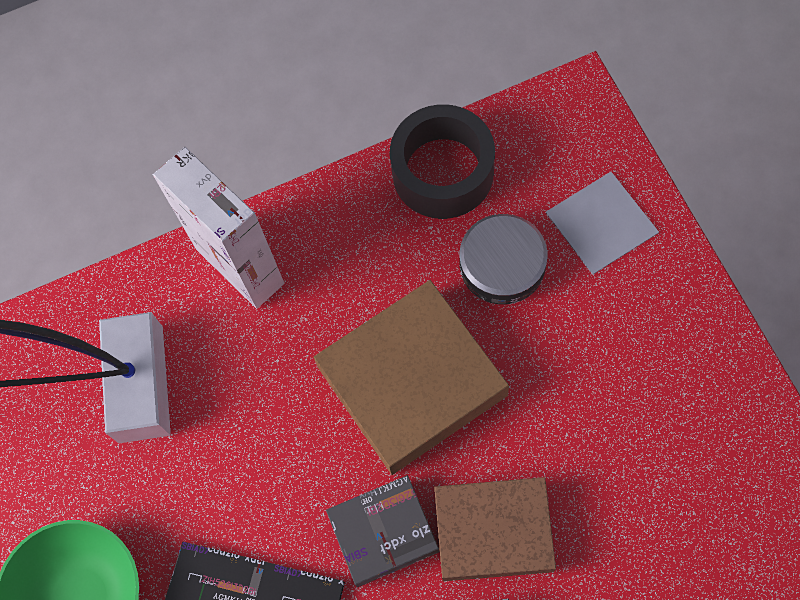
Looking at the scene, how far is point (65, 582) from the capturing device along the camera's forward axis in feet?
3.455

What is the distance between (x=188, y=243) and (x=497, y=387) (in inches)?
13.85

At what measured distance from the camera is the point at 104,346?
1082 mm

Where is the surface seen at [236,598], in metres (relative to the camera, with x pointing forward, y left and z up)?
(1.034, 0.147, -0.269)

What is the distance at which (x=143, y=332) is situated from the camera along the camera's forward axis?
1.084 meters

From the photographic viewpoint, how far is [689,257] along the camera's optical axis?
1.132 meters

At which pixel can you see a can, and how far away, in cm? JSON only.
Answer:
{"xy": [503, 259], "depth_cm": 110.4}

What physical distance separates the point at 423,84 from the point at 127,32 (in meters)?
0.601

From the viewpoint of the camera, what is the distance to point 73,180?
216.6 cm

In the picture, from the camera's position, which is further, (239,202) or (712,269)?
(712,269)

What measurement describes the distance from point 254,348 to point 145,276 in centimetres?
13.8

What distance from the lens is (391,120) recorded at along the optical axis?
2.174 m

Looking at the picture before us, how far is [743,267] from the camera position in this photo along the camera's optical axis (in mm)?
2038

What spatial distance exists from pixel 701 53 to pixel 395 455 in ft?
4.668

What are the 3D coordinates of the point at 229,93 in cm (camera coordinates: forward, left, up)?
(221.2, 32.9, 39.8)

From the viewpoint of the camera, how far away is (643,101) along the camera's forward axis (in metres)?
2.159

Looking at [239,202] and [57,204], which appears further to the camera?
[57,204]

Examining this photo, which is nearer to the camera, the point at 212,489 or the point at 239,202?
the point at 239,202
